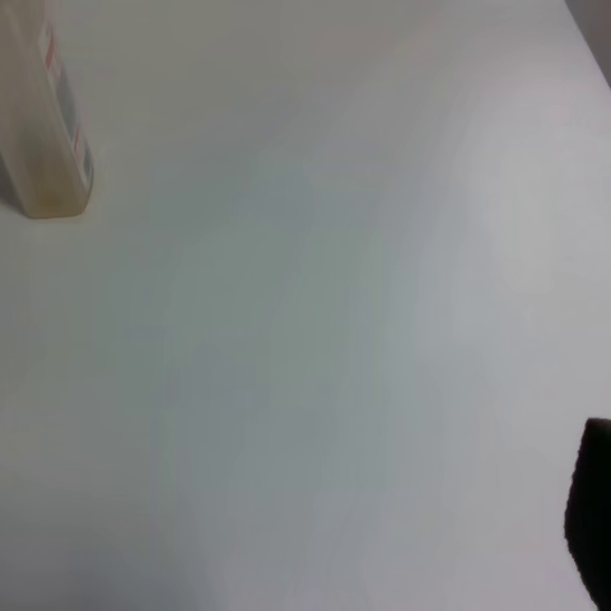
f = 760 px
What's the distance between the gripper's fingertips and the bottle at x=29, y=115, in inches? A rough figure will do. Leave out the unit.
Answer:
15
